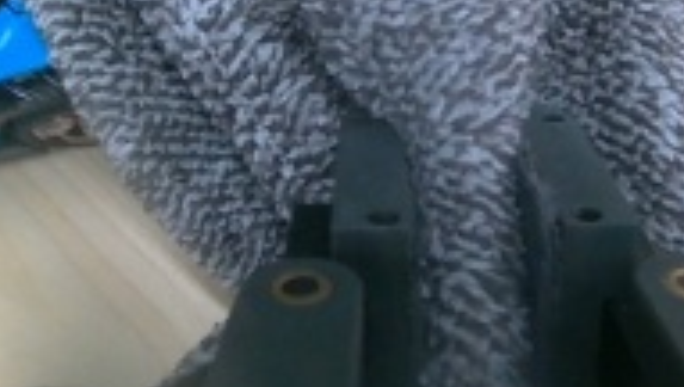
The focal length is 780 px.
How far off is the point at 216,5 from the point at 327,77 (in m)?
0.016

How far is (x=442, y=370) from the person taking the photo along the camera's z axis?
0.085 meters

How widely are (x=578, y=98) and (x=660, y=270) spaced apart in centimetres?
3.2

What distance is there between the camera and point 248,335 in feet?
0.210

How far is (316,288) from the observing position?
0.232 ft

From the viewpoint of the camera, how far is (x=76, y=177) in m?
0.137

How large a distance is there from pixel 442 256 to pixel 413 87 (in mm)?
19

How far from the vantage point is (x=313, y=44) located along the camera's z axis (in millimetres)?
93

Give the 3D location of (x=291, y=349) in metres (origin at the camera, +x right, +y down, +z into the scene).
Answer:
(-0.004, 0.012, 0.062)

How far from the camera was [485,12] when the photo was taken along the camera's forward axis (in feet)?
0.293

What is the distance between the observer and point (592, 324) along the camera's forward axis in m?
0.076

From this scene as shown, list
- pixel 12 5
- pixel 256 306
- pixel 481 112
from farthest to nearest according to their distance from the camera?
pixel 12 5 → pixel 481 112 → pixel 256 306

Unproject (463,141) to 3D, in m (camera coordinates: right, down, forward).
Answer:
(0.014, -0.006, 0.088)

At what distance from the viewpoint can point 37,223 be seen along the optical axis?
0.445 ft

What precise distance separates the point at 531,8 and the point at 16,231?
94mm

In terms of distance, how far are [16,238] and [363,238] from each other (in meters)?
0.085

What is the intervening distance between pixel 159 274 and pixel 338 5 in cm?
6.5

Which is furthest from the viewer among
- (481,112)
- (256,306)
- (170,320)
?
(170,320)

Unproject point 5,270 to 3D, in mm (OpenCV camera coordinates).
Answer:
(-56, 13, 135)

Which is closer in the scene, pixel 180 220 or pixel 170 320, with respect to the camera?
pixel 180 220

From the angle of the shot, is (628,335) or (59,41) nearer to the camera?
(628,335)

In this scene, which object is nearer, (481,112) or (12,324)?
(481,112)

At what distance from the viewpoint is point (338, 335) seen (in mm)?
63
